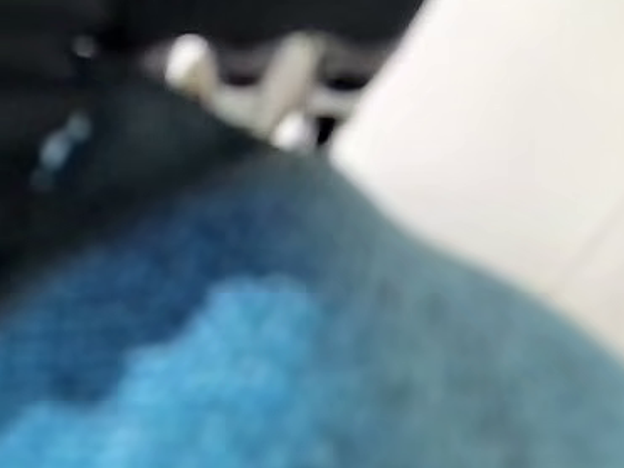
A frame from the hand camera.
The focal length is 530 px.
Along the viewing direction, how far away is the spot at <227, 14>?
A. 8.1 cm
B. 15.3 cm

A

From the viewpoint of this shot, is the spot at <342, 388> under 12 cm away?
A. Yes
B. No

A

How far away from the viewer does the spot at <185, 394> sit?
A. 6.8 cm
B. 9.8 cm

A

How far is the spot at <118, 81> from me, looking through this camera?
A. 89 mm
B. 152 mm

A

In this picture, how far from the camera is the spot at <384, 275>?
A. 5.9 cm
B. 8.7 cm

B

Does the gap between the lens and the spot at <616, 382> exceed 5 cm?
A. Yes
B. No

A

